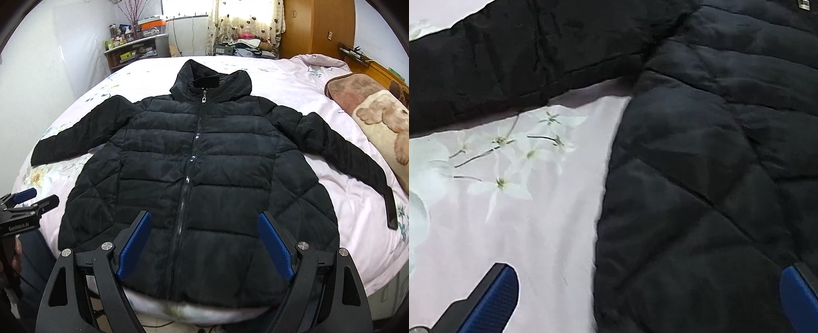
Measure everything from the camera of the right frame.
Q: how far is it the surface at (443, 216) to the surface at (580, 62)
A: Approximately 16.2 centimeters.
Q: how far is it the surface at (436, 250) to the surface at (415, 218)
A: Approximately 3.4 centimeters.
Q: how far is it the surface at (585, 193) to the surface at (534, 295)
A: Approximately 7.6 centimeters.
Q: How much distance separates the camera from the surface at (534, 295)?
A: Approximately 18.4 centimeters.
Q: what is distance of the surface at (604, 76) to the camera
A: Approximately 26.9 centimeters.
Q: what is distance of the surface at (443, 216) to the camera
A: Approximately 21.2 centimeters.
